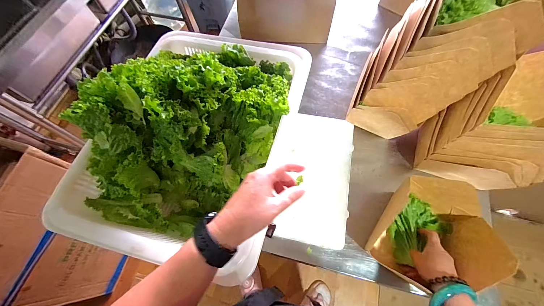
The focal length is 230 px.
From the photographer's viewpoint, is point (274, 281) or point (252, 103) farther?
point (274, 281)

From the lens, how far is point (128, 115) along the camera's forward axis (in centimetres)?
38.2

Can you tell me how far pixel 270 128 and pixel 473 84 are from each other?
0.35m

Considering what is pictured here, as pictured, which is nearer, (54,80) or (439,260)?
(439,260)

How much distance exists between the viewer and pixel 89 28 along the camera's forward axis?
1.02 m

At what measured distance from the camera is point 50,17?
0.84m

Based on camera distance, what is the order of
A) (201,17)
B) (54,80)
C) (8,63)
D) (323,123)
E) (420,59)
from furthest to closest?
(201,17) > (54,80) > (8,63) > (323,123) > (420,59)

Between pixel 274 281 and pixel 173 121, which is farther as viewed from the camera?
pixel 274 281

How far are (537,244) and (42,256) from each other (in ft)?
7.05

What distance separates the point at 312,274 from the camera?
1.19m

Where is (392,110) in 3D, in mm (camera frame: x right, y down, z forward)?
(246, -86, 468)

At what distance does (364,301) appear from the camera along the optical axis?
1.13 meters

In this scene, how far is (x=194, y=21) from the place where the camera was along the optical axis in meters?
1.76

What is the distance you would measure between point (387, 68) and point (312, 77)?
0.28 m

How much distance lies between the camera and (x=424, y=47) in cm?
36.3

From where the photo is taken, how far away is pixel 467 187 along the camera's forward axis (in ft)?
1.34

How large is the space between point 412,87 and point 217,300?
110.6 centimetres

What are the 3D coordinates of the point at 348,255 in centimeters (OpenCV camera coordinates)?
(16.5, 22.2, 49.8)

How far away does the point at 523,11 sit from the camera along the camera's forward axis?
269 mm

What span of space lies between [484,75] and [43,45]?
130.6 centimetres

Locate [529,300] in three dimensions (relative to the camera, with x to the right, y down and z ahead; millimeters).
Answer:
(1244, 712, 1114)

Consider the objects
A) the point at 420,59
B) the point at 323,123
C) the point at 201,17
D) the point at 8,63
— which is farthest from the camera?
the point at 201,17

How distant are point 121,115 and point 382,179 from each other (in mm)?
559
